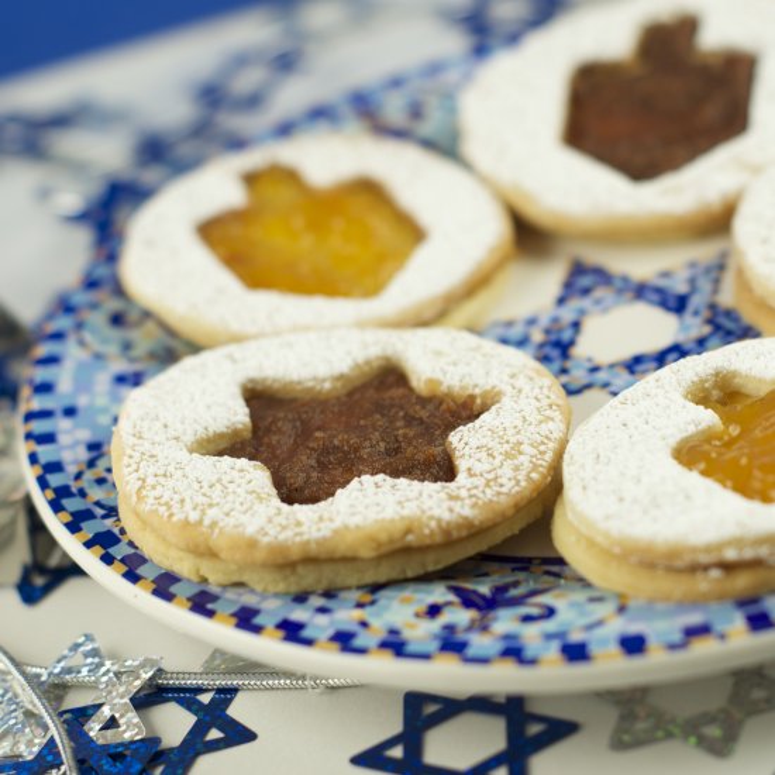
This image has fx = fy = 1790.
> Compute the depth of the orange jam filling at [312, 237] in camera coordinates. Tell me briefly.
About 30.5 cm.
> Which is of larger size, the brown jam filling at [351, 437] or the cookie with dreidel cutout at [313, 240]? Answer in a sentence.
my pick is the cookie with dreidel cutout
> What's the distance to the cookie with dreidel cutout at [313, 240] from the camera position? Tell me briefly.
Somewhere near 30.4 cm.
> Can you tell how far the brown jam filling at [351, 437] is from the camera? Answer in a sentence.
I'd say 24.7 cm.
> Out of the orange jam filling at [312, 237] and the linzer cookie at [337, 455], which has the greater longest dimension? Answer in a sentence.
That's the linzer cookie.
